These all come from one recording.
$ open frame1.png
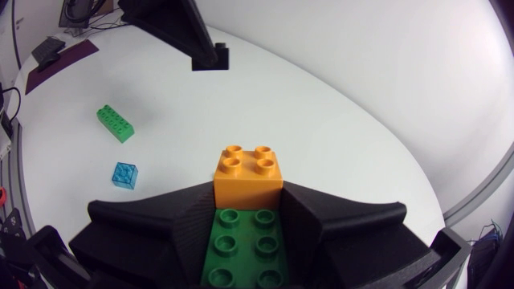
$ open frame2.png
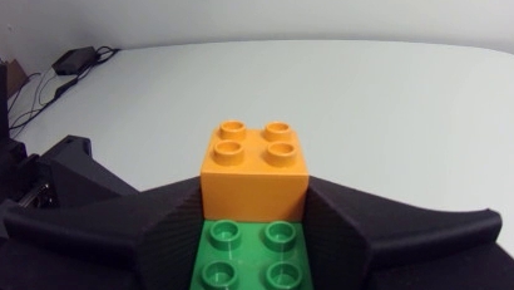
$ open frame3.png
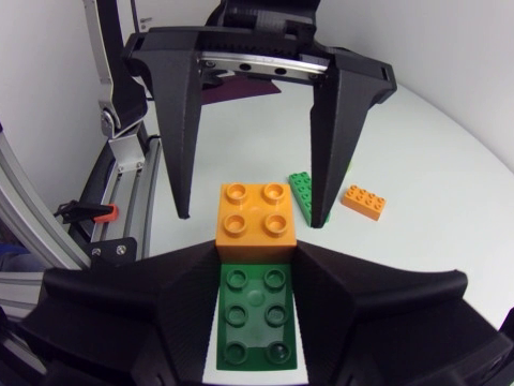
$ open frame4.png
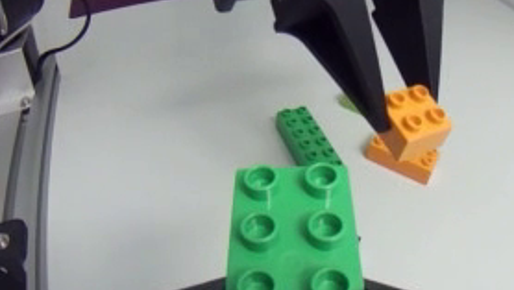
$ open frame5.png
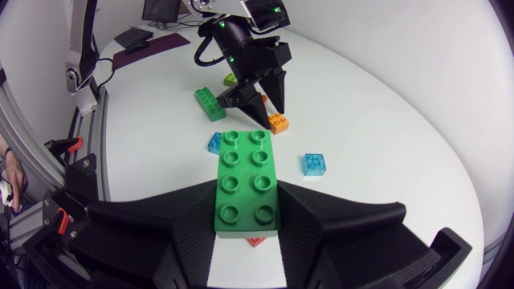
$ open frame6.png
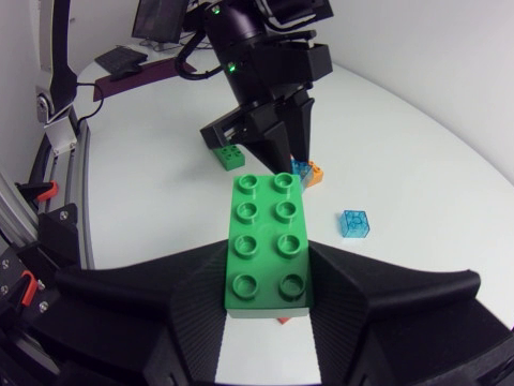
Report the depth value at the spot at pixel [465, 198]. 350 mm
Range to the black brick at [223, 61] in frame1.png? 139 mm
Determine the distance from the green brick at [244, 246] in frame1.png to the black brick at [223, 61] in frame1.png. 130 mm
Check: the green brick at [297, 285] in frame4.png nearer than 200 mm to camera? yes
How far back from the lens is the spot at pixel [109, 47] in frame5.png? 757 mm
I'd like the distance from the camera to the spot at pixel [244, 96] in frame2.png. 548 mm
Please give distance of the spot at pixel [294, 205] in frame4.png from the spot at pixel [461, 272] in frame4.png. 249 mm
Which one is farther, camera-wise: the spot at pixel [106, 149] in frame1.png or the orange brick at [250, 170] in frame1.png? the spot at pixel [106, 149] in frame1.png
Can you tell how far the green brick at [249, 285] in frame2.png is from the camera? 76 mm
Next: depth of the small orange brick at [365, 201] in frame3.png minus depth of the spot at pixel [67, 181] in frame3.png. -1047 mm
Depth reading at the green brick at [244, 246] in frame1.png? 72 mm
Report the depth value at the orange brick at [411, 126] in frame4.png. 197 mm
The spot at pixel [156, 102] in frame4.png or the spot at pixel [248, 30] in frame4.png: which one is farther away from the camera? the spot at pixel [248, 30] in frame4.png
